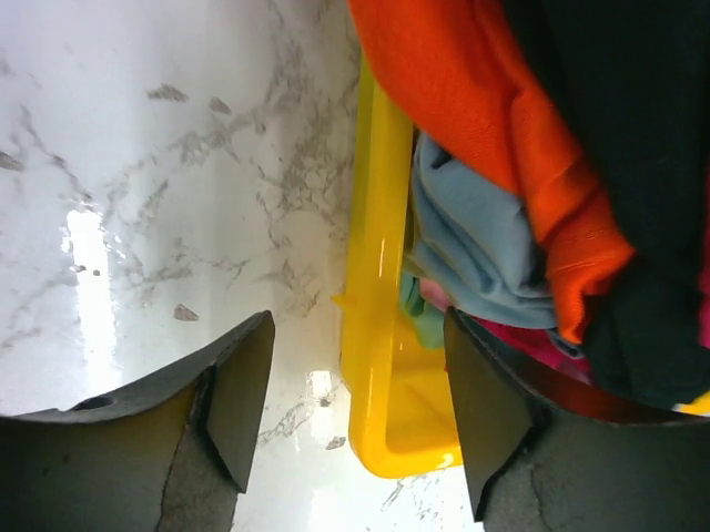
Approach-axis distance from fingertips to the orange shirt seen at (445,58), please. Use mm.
35 mm

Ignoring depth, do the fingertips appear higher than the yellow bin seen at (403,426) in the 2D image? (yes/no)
Yes

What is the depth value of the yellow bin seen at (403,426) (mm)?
188 mm

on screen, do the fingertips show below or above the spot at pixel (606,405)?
Above

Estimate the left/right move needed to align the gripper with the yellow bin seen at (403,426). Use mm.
20 mm right

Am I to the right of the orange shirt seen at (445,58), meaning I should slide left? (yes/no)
No

